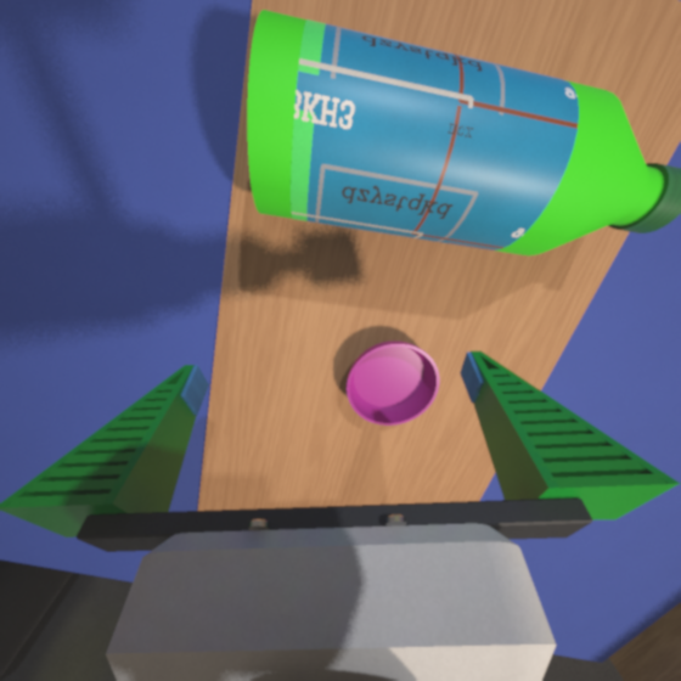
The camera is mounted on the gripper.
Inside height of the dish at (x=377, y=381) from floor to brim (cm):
1.3
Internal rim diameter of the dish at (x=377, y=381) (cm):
5.8
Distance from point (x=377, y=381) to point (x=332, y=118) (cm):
15.5
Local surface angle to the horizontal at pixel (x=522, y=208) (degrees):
28
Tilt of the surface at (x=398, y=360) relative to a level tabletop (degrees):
0
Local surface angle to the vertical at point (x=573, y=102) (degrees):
55
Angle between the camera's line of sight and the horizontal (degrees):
67
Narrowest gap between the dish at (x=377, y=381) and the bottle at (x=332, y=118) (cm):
6.4
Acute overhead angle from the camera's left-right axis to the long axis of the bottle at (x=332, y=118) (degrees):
9
